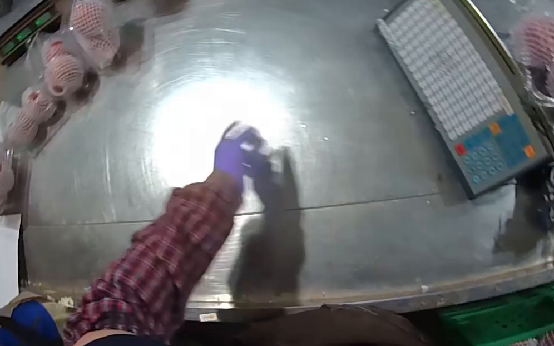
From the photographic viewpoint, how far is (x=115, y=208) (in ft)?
2.020

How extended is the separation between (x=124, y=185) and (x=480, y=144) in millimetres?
624

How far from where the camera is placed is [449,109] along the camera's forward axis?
1.513 feet

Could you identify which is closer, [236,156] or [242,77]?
[236,156]

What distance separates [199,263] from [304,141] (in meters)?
0.274

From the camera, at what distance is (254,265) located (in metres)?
0.554

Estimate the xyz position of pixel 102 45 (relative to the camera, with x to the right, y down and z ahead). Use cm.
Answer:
(-36.6, -26.9, 61.6)

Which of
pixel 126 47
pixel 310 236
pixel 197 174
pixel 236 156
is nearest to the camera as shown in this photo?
pixel 236 156

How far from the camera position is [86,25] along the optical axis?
563mm

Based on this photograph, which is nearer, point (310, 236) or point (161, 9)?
point (310, 236)

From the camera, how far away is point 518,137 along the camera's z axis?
384 millimetres

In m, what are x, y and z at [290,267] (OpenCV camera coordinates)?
(0.023, 0.153, 0.540)

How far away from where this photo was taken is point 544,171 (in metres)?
0.441

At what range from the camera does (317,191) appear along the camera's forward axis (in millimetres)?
544

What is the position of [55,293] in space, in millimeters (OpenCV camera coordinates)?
(-502, 275, 624)

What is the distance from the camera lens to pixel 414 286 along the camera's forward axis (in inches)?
19.46

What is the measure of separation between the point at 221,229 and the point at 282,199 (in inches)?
6.92

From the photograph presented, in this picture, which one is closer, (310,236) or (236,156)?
(236,156)

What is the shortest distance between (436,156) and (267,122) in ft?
0.961

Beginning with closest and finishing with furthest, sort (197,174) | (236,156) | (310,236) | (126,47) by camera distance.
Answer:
(236,156), (310,236), (197,174), (126,47)

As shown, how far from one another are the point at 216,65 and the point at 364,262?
452 millimetres

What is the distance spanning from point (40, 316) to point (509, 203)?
87.5 centimetres

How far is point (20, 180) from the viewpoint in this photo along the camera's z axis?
694mm
